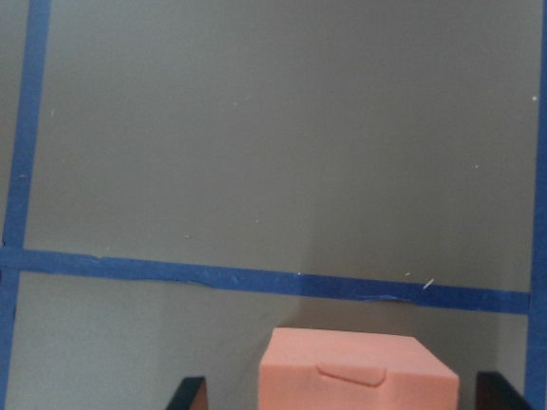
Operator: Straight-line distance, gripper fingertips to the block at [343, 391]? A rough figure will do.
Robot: 3 centimeters
